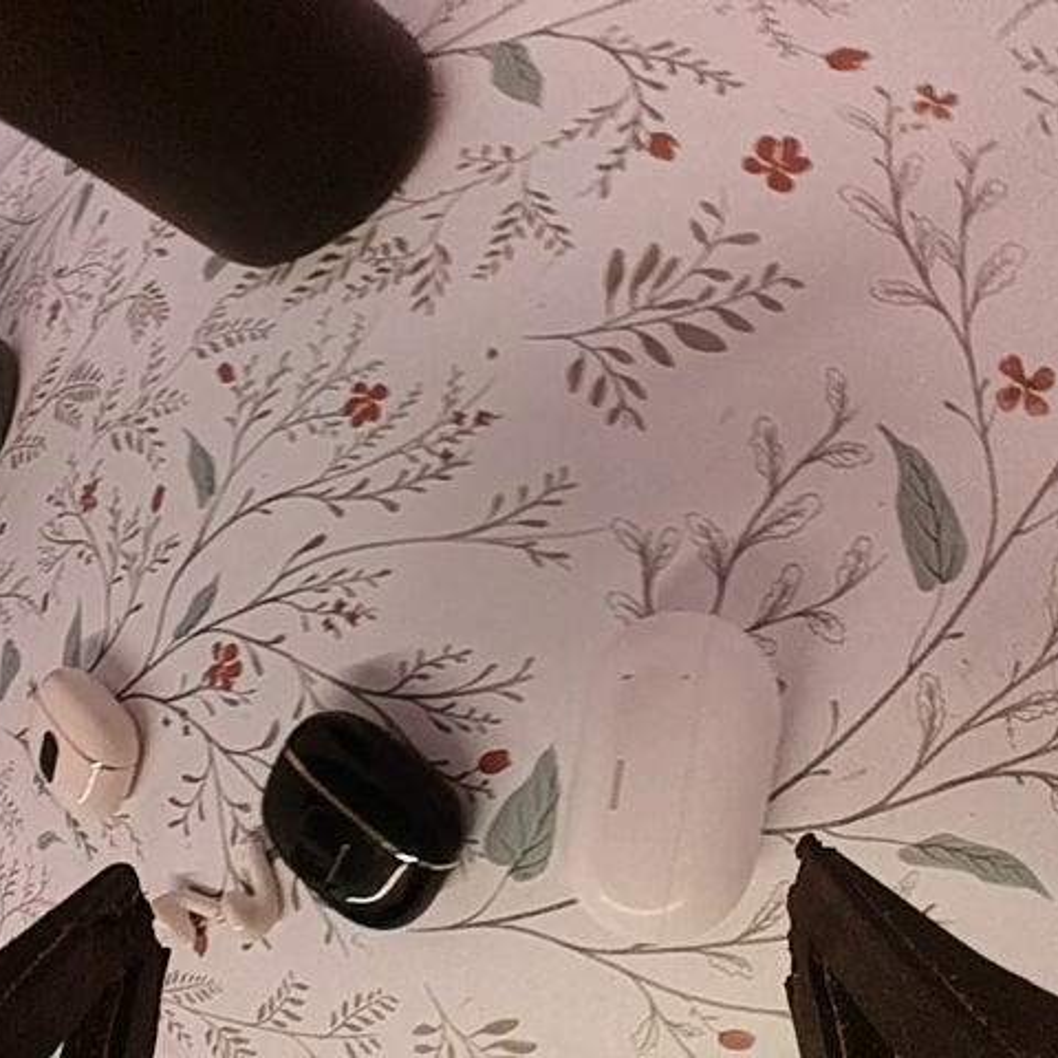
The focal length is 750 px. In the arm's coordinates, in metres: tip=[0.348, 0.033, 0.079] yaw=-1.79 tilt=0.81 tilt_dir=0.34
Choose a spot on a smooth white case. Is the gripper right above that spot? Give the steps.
Smooth white case: pixel (682, 726)
Spot straight below the gripper: (591, 843)
Gap right in the image ≈ 0.019 m
Gap up in the image ≈ 0.022 m
Image right, in the arm's axes = (cos(yaw), sin(yaw)) = (cos(-1.79), sin(-1.79)) = (-0.217, -0.976)
Image up, in the arm's axes = (-sin(yaw), cos(yaw)) = (0.976, -0.217)
Move = gap right × image right + gap up × image up = 0.019 × (-0.217, -0.976) + 0.022 × (0.976, -0.217) = (0.017, -0.023) m
New position = tip + move = (0.348, 0.033) + (0.017, -0.023) = (0.365, 0.010) m
Length of the move = √(0.017² + (-0.023)²) = 0.029 m
Lined up (within 0.02 m)? 0.029 ≥ 0.02, so no
